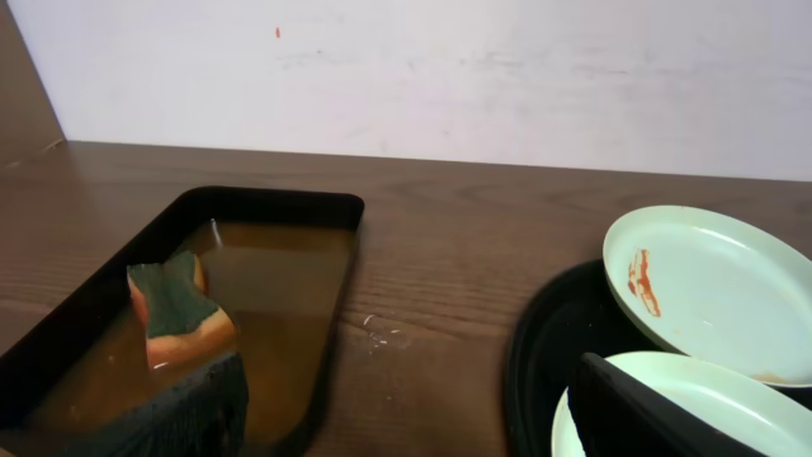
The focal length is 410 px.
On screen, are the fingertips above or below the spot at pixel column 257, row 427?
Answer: The fingertips appear above the spot at pixel column 257, row 427 in the picture.
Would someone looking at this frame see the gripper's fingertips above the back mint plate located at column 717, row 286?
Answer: No.
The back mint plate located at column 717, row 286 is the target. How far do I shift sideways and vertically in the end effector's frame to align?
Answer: The gripper should go 26.7 centimetres right and 12.8 centimetres down.
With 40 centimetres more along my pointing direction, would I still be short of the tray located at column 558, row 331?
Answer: no
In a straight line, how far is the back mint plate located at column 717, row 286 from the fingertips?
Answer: My estimate: 37.3 centimetres.
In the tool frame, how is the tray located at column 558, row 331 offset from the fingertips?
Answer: Measured from the fingertips in the tool frame, the tray located at column 558, row 331 lies 11.8 centimetres right, 14.5 centimetres down and 18.7 centimetres forward.
